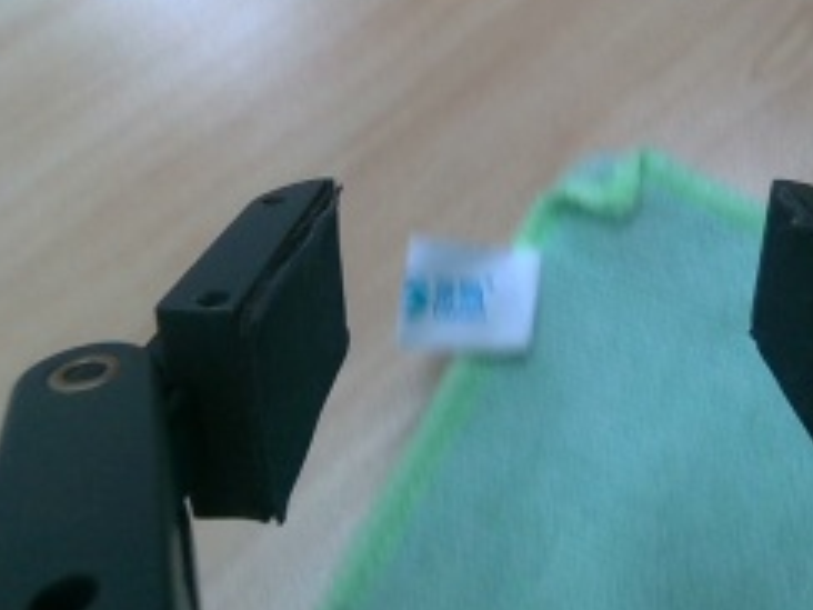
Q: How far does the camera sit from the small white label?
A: 16 centimetres
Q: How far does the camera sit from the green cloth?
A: 14 centimetres
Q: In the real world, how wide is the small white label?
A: 3 centimetres
